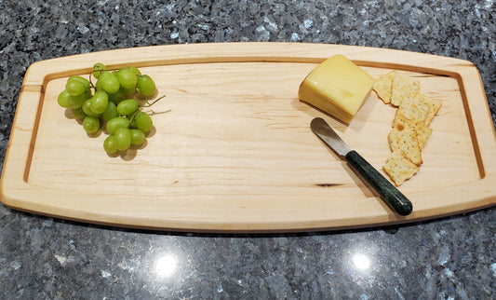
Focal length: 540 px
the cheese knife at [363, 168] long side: 0.157 meters
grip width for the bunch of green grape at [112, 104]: 0.117 meters
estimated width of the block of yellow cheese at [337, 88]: 0.089 meters
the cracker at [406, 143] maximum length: 0.055 meters
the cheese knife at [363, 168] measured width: 0.016 meters
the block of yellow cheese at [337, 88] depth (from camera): 0.665 meters
